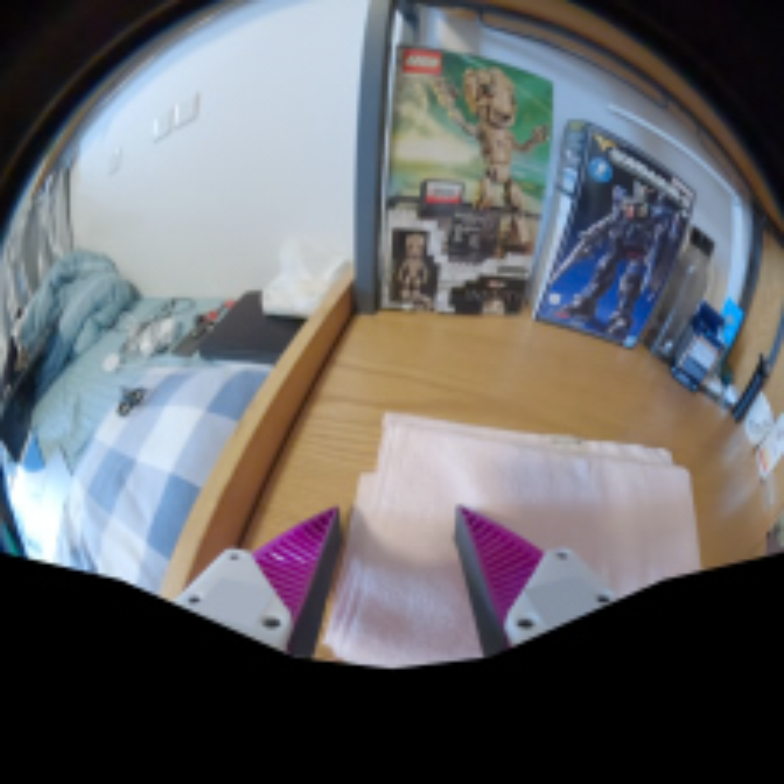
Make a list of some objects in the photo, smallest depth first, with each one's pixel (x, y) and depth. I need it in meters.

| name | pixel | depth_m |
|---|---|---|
| pink folded cloth | [400, 600] | 0.159 |
| black case | [246, 334] | 0.520 |
| white tissue pack | [306, 278] | 0.533 |

